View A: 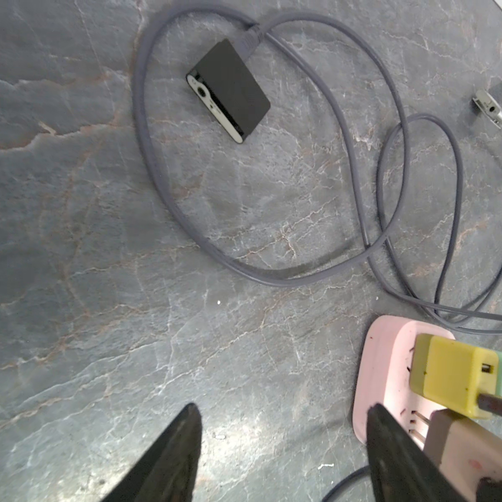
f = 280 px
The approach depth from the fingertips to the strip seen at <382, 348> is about 3.8 in.
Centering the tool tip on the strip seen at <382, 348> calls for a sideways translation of 2.9 in to the right.
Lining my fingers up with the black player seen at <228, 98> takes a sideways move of 1.2 in to the left.
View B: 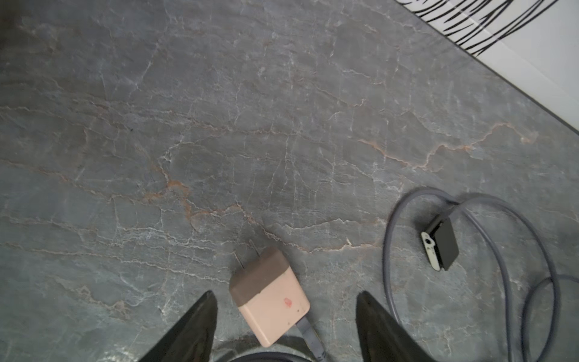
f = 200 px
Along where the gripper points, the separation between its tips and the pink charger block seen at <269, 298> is 1.0 in.
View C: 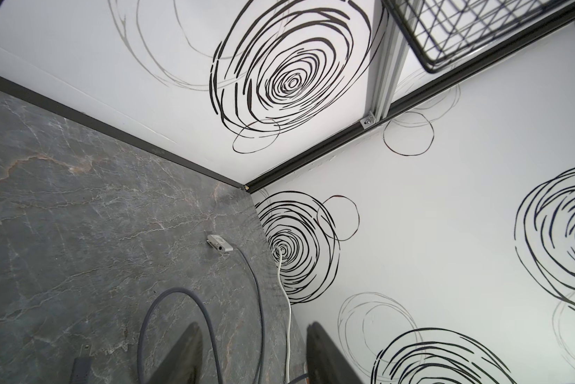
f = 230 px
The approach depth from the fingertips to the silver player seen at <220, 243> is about 10.0 in.
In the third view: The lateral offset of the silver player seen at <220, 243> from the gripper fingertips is 2.3 in to the left.
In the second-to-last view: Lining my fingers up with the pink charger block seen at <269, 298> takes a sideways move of 0.5 in to the left.
